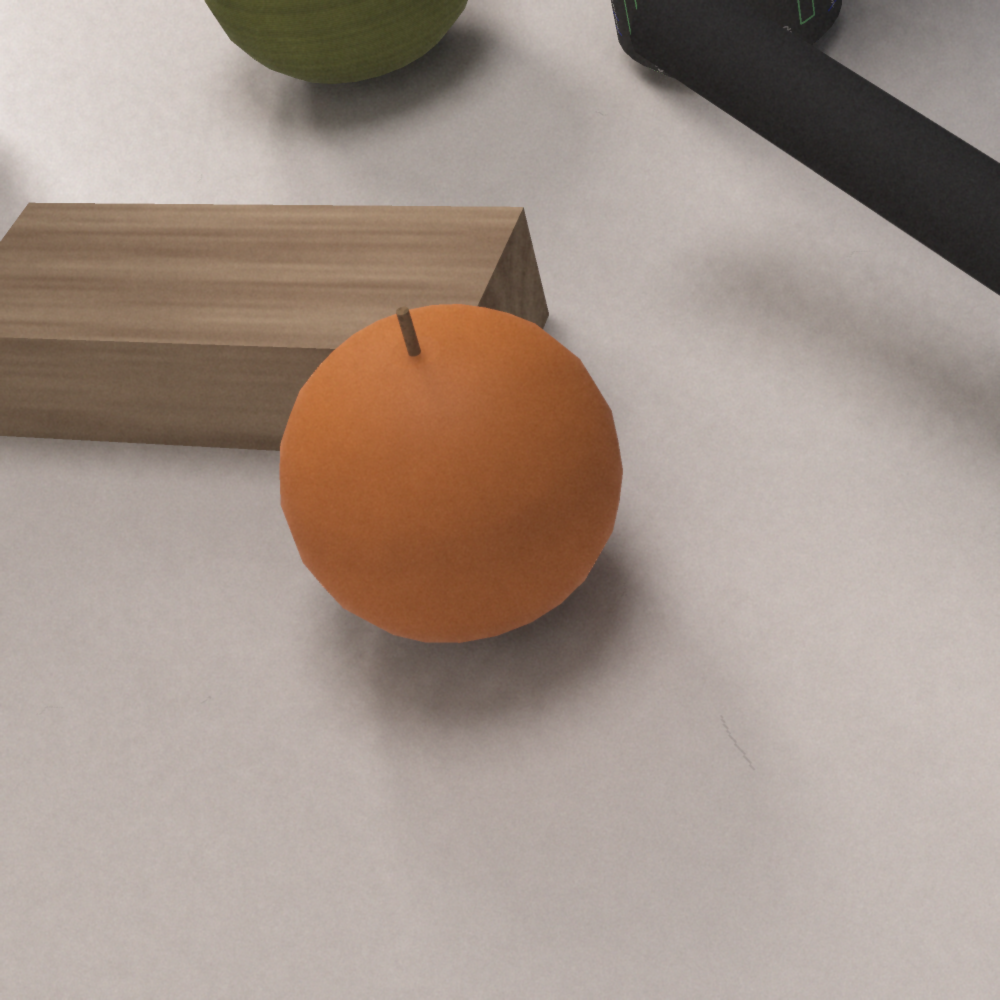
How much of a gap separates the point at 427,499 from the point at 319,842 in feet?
0.23

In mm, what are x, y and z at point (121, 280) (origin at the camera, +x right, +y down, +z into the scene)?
(-89, -52, 490)

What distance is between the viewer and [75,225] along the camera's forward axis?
512mm

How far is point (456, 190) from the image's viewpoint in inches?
21.51

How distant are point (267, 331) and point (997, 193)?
162mm

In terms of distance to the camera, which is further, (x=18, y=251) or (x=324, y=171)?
(x=324, y=171)

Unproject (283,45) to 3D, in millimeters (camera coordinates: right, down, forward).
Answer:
(-59, -124, 564)

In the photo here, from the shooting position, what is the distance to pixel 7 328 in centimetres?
48.5

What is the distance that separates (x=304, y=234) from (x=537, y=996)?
0.20 metres

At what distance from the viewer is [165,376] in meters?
0.48

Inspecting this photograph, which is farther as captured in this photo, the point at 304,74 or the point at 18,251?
the point at 304,74

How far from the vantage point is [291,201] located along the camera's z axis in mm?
559

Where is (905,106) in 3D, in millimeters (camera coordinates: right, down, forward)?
(83, -80, 424)

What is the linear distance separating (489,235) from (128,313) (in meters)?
0.09

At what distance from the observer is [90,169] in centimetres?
59.2

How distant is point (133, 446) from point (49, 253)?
5.3 cm

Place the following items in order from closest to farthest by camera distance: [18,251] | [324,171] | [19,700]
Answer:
[19,700] < [18,251] < [324,171]

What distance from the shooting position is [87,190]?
0.58m

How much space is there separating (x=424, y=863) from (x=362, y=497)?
6.9cm

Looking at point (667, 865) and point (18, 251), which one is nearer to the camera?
point (667, 865)

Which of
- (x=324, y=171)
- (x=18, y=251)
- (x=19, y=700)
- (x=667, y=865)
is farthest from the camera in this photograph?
(x=324, y=171)

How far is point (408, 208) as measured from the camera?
19.18 inches

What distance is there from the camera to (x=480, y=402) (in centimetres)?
38.6
